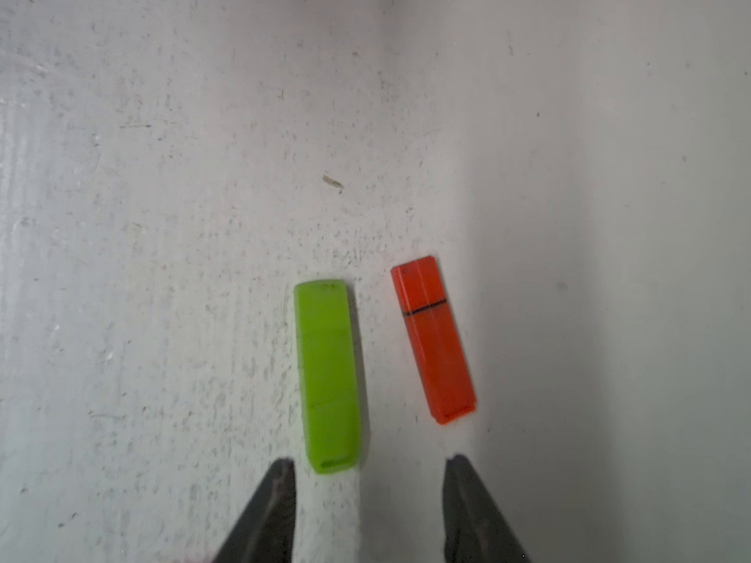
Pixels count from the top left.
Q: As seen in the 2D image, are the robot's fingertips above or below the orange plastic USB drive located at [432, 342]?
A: below
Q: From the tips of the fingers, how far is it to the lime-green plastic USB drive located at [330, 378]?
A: 5.1 centimetres
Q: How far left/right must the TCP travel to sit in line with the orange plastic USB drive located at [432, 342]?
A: 2.2 centimetres to the right
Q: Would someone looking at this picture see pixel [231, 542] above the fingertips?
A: no
